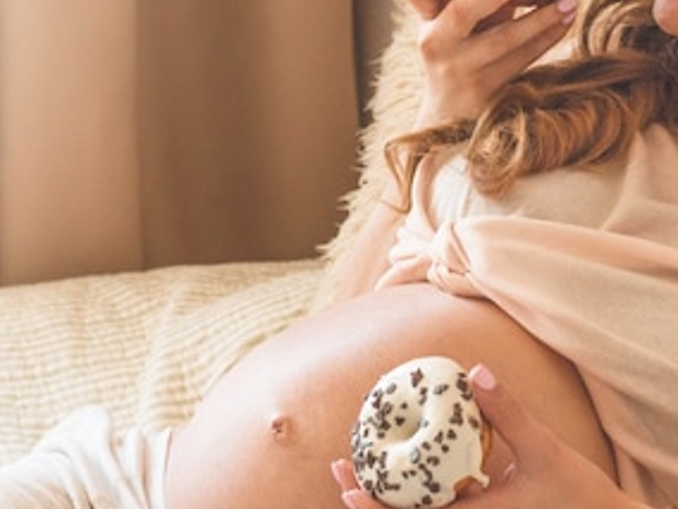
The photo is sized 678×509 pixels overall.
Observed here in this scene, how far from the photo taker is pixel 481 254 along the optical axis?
1.30 m

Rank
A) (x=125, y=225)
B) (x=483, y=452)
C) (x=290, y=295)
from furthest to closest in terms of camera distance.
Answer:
(x=125, y=225) > (x=290, y=295) > (x=483, y=452)

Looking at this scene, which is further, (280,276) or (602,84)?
(280,276)

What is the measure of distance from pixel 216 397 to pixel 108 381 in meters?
0.38

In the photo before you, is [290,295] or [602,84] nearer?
[602,84]

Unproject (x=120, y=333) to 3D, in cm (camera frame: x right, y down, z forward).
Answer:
(-24, 9, 183)

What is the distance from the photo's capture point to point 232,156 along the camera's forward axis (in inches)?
96.3

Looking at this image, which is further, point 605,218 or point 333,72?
point 333,72

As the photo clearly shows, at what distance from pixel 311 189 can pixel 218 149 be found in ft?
0.50

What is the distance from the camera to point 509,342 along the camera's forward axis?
1.25 metres

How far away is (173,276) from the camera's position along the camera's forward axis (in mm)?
2006

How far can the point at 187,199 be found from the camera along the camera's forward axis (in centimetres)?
243

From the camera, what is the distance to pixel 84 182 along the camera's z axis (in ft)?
7.18

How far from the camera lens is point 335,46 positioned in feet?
7.86

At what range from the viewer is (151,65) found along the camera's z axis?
236cm

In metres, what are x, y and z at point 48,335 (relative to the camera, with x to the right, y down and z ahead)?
(-0.32, 0.09, 1.82)

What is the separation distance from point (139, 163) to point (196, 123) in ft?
0.35

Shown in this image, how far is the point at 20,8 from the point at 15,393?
60 centimetres

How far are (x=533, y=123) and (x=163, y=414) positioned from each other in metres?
0.52

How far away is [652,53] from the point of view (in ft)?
4.87

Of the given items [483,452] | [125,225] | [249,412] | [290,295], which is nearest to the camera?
[483,452]

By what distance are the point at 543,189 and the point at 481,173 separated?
6 centimetres

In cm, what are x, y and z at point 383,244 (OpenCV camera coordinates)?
(4, -1, 155)
